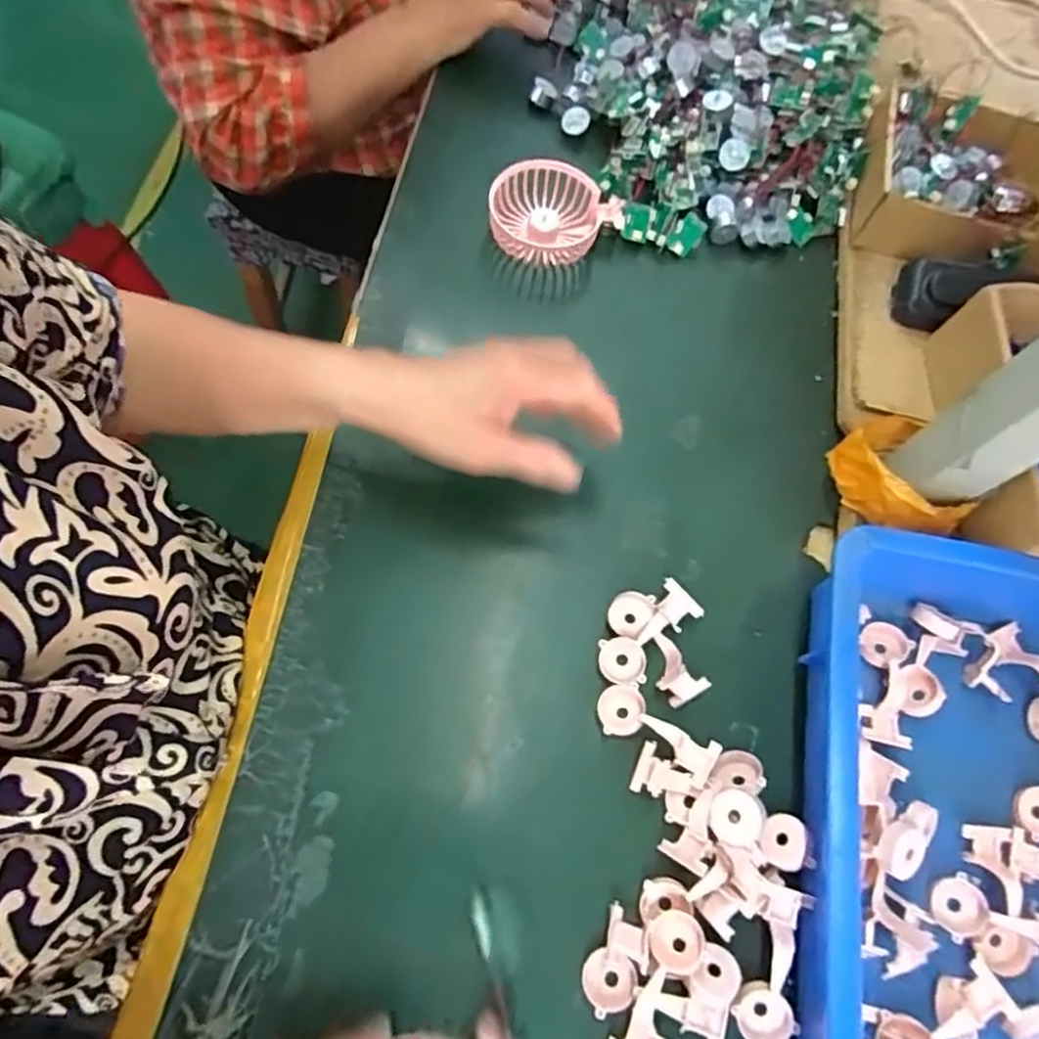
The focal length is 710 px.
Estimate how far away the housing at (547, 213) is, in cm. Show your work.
Opposite edges: (487, 211), (623, 211)
Real size ≈ 11.0 cm
Apparent size = 623 − 487 = 136 px
Depth = focal length × real size ÷ apparent size = 710 × 11.0 ÷ 136 = 57.4 cm
